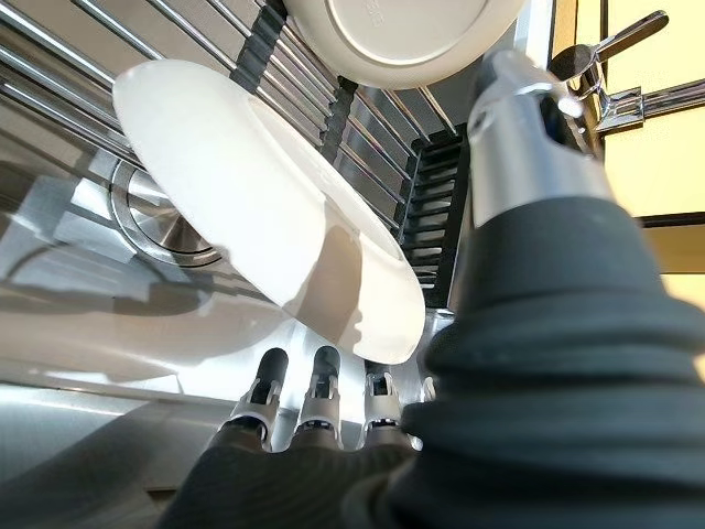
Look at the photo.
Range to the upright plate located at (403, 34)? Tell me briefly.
From the lens, the upright plate located at (403, 34) is about 0.25 m away.
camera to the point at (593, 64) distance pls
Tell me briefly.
In this image, the depth of the point at (593, 64) is roughly 0.32 m.
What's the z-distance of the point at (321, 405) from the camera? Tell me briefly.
The z-distance from the camera to the point at (321, 405) is 0.11 m.
